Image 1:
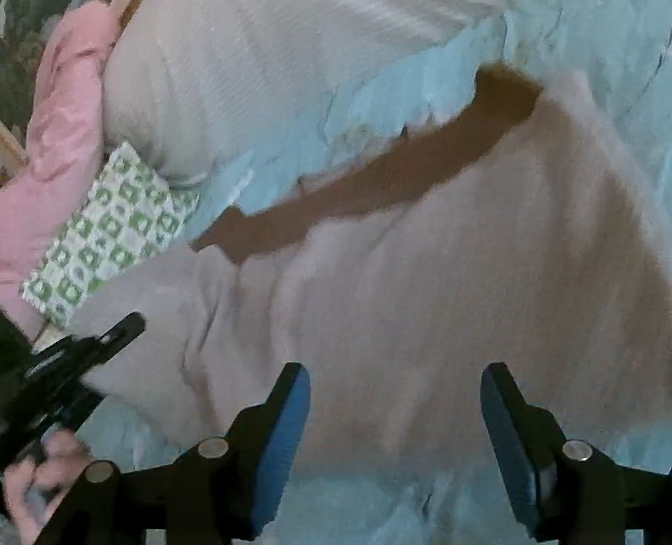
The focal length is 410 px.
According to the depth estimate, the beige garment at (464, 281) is 7.8 inches from the camera.
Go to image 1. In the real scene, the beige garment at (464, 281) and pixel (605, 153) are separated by 3.9 inches, point to point.
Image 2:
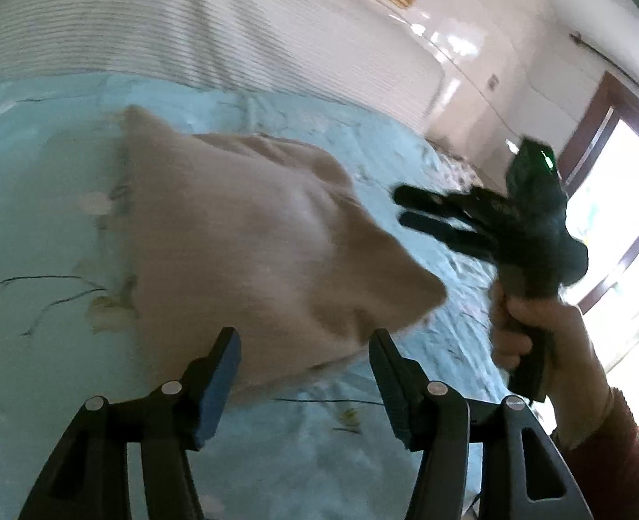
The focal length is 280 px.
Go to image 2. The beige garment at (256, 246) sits 6.9 inches from the camera.
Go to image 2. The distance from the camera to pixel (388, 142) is 23.7 inches.
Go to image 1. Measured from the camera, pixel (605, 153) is 6.2 inches away.
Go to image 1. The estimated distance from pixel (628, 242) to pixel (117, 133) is 34.3 inches.
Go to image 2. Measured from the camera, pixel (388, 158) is 21.5 inches away.
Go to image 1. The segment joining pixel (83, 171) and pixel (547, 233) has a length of 30.0 inches.
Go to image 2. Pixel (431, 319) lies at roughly 11.1 inches from the camera.
